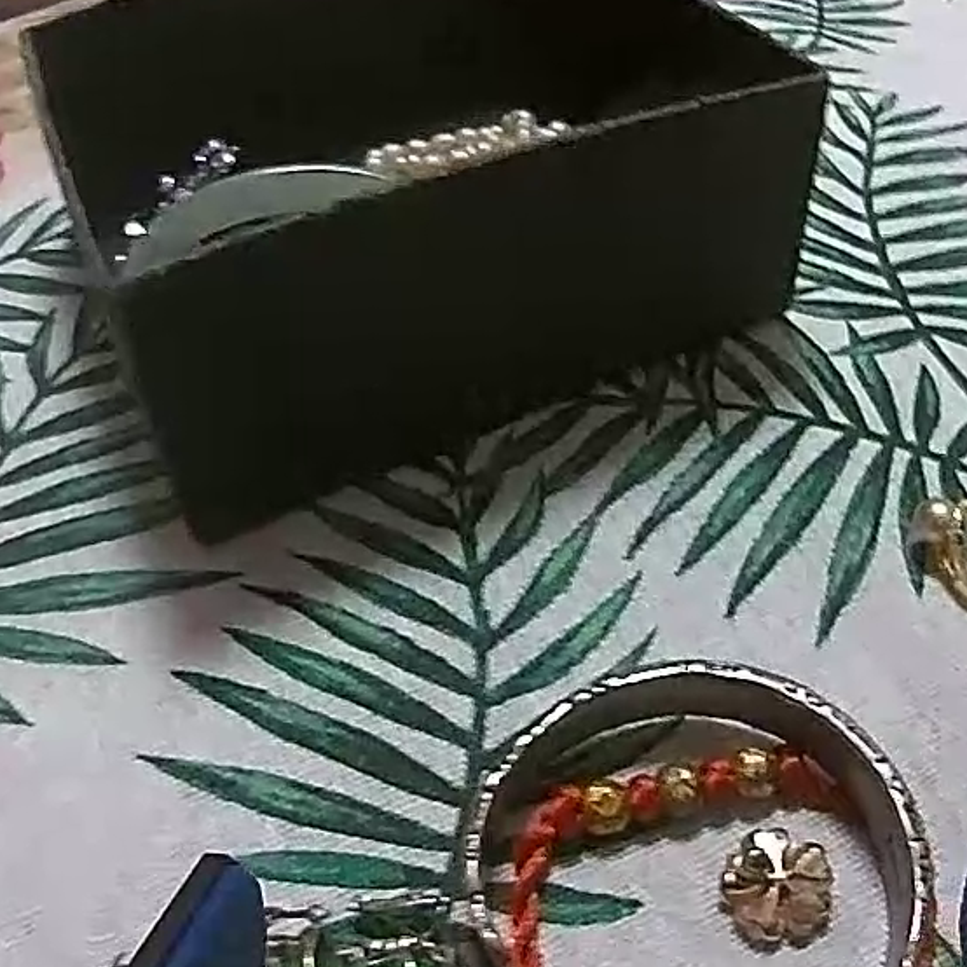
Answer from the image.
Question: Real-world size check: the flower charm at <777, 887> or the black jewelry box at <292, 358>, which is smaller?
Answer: the flower charm

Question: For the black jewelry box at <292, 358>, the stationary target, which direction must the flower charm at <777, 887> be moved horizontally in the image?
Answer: left

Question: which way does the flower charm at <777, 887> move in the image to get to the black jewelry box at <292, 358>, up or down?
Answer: up

